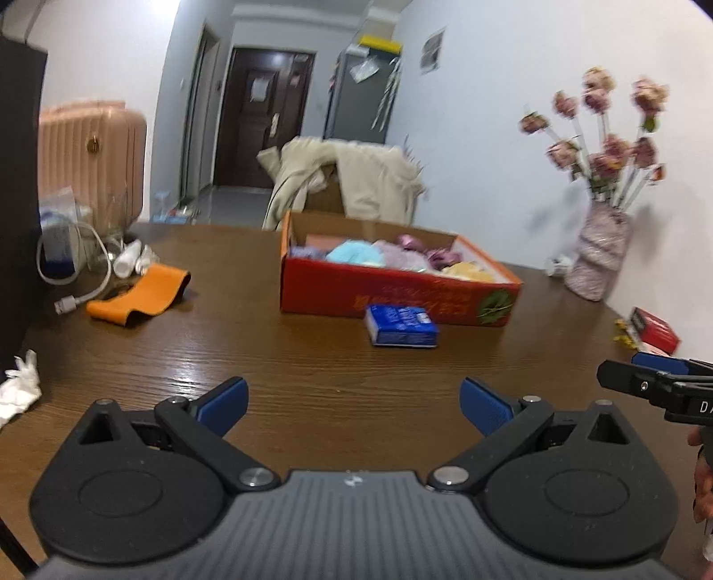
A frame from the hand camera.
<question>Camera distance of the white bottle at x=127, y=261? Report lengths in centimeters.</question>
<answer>about 37.4 cm</answer>
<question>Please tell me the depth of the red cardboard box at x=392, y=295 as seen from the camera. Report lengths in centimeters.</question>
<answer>about 39.5 cm</answer>
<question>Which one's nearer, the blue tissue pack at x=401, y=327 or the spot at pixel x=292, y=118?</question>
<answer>the blue tissue pack at x=401, y=327</answer>
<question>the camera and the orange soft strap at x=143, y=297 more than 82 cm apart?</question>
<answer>no</answer>
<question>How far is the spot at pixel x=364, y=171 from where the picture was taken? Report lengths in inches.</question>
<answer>about 44.3 in</answer>
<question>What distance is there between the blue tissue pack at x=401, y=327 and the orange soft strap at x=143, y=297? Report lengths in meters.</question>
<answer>about 0.304 m</answer>
